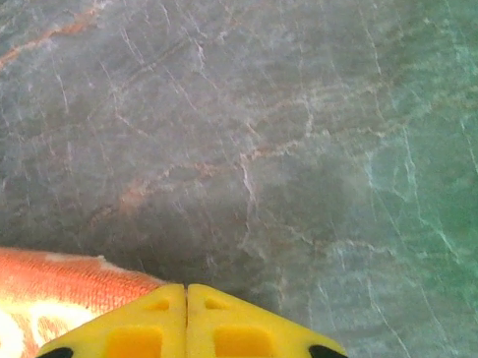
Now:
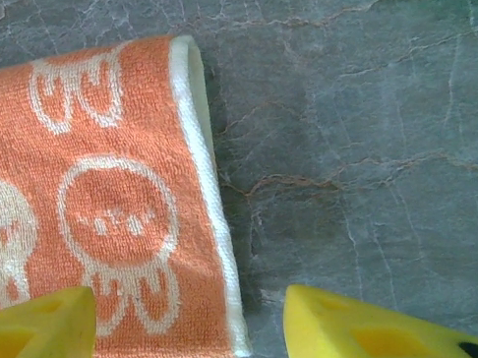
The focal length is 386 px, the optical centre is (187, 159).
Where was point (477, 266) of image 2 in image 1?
out of view
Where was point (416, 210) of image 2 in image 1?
out of view
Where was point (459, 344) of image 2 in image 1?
on the gripper
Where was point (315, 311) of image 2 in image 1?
on the gripper
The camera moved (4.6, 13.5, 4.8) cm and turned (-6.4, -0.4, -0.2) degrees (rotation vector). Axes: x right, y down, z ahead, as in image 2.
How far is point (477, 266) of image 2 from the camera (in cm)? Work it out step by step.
In image 1: out of view, so can't triangulate
Depth by eye ≈ 12.0 cm
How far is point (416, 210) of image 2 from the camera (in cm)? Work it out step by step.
In image 1: out of view, so can't triangulate
Depth by eye ≈ 12.3 cm
